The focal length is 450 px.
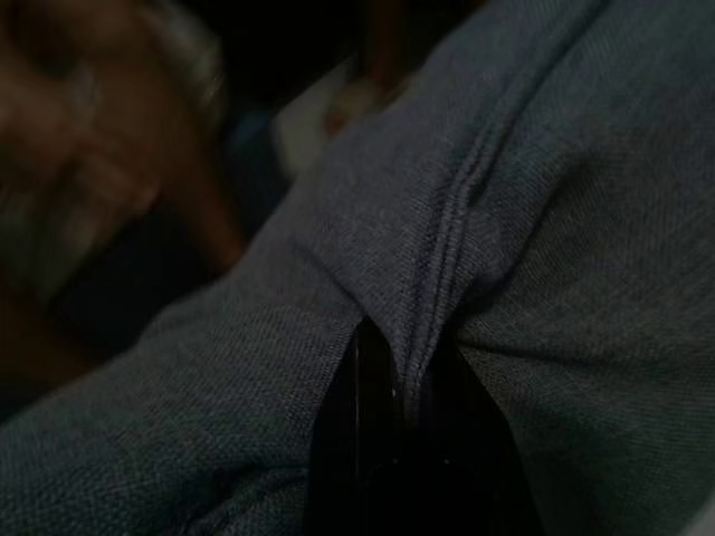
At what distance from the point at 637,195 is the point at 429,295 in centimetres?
5.2

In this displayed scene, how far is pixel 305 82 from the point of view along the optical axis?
92.6 centimetres

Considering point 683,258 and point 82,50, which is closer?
point 683,258

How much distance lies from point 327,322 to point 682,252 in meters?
0.077

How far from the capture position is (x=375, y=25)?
83.1cm

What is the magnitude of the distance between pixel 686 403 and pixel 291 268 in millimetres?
94

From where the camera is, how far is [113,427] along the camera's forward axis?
0.087 metres

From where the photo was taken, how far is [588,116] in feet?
0.294

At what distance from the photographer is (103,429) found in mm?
87

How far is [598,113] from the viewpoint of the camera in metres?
0.091

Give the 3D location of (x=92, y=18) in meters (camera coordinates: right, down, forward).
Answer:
(-0.250, -0.230, 0.424)

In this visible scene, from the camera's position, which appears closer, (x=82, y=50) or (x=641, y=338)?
(x=641, y=338)

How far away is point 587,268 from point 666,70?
0.046 metres

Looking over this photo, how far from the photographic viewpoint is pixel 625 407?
96 mm

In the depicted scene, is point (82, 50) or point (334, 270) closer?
point (334, 270)

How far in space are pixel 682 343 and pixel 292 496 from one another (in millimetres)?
87

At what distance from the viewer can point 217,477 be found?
8.7 cm

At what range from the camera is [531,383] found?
9.5 centimetres

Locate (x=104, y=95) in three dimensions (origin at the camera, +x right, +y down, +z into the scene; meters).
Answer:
(-0.251, -0.166, 0.446)

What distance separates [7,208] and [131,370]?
43.1 cm

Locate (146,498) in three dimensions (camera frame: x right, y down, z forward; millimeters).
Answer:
(-38, 42, 81)
